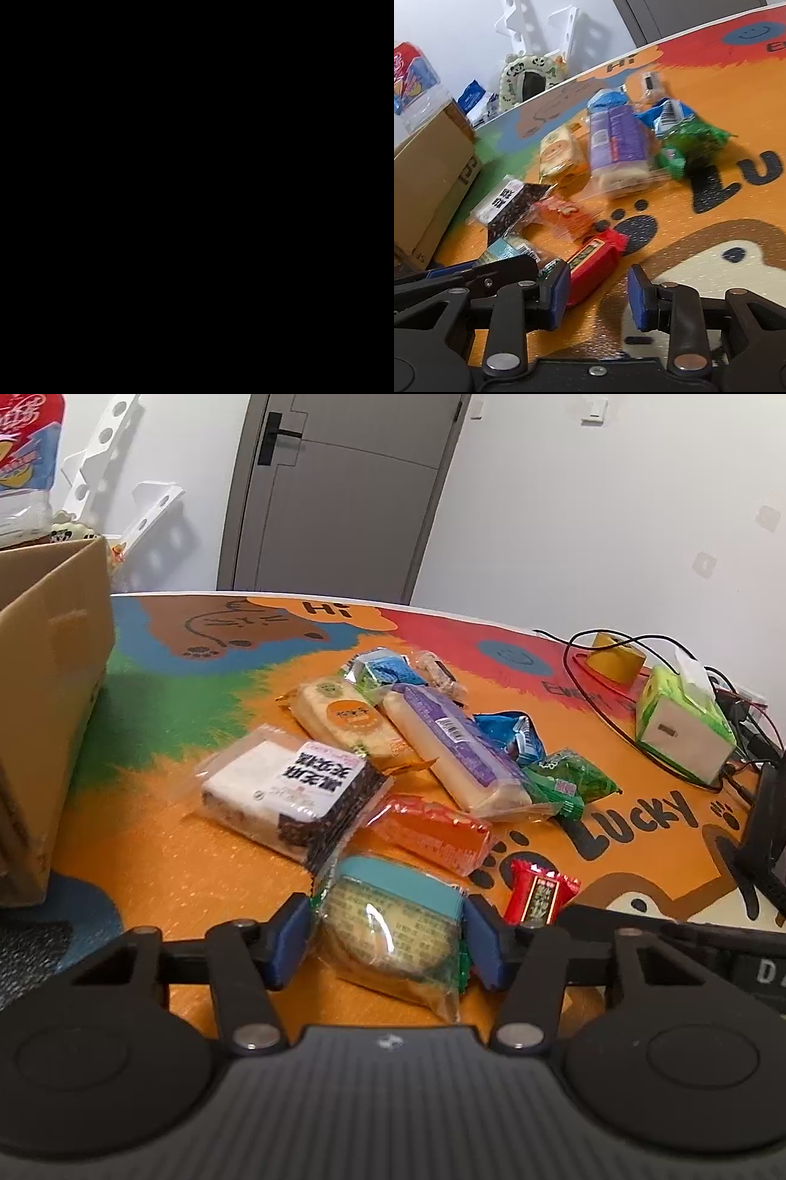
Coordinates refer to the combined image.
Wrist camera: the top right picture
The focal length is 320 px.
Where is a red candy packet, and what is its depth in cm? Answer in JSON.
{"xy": [591, 269], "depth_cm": 17.7}
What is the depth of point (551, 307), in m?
0.10
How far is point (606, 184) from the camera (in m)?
0.22
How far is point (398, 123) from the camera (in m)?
2.30
